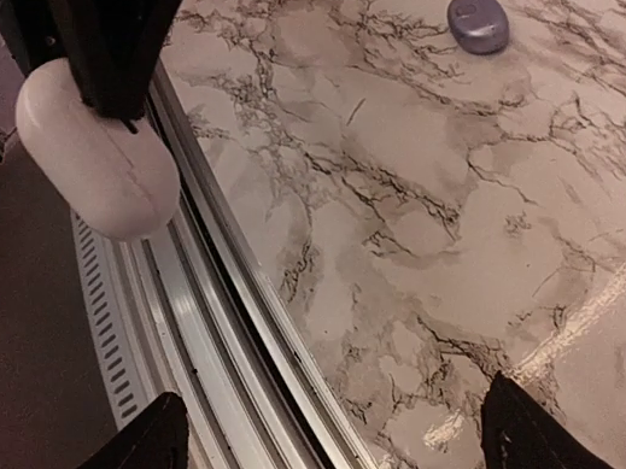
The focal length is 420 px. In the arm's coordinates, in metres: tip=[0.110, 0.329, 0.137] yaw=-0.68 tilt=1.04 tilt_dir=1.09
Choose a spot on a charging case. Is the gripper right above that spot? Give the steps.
Charging case: pixel (115, 175)
Going straight down, the gripper lands at: (407, 422)
Error right in the picture ≈ -0.051 m
Error up in the picture ≈ 0.062 m
Picture right, in the arm's axes = (cos(yaw), sin(yaw)) = (cos(-0.68), sin(-0.68)) = (0.778, -0.629)
Picture up, in the arm's axes = (-sin(yaw), cos(yaw)) = (0.629, 0.778)
Move = error right · picture right + error up · picture up = -0.051 · (0.778, -0.629) + 0.062 · (0.629, 0.778) = (-0.001, 0.080) m
New position = tip + move = (0.110, 0.329) + (-0.001, 0.080) = (0.109, 0.409) m
Length of the move = √((-0.001)² + 0.080²) = 0.080 m
Lined up (within 0.02 m)? 0.080 ≥ 0.02, so no
